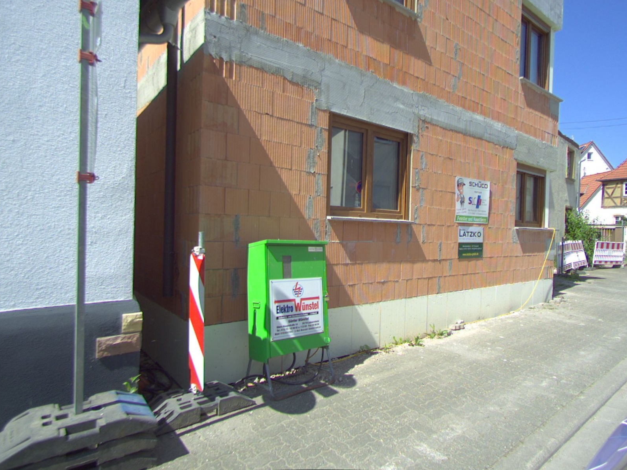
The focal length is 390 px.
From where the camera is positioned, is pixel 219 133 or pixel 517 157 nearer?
pixel 219 133

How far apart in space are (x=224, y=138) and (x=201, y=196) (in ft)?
1.93

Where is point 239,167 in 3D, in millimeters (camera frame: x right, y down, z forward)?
(-723, -636, 3817)

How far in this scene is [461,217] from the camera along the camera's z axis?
20.0ft

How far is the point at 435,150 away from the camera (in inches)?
223

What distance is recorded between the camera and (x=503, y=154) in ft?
22.5

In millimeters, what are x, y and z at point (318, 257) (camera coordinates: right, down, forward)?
(55, 250, 4430)

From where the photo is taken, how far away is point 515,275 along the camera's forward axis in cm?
727

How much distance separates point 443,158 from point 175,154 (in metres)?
3.80

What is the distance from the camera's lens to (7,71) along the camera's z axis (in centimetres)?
238

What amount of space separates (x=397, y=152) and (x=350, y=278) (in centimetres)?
193

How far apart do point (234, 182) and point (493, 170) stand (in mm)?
4899

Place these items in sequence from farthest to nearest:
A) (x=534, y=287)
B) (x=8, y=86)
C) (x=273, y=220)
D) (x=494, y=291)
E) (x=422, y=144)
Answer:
(x=534, y=287) > (x=494, y=291) > (x=422, y=144) > (x=273, y=220) > (x=8, y=86)

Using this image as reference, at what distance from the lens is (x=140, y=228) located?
3165mm

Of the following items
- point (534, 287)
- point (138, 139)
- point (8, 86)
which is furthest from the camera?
point (534, 287)

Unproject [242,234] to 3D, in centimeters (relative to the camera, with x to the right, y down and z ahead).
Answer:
(-70, 0, 386)

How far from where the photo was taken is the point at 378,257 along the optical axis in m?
5.02

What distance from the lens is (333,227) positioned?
457 centimetres

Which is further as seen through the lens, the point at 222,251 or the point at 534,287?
the point at 534,287

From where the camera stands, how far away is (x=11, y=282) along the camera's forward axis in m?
2.41

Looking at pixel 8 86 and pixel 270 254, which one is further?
pixel 270 254

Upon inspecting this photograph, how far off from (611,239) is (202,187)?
65.2ft

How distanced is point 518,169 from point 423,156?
128 inches
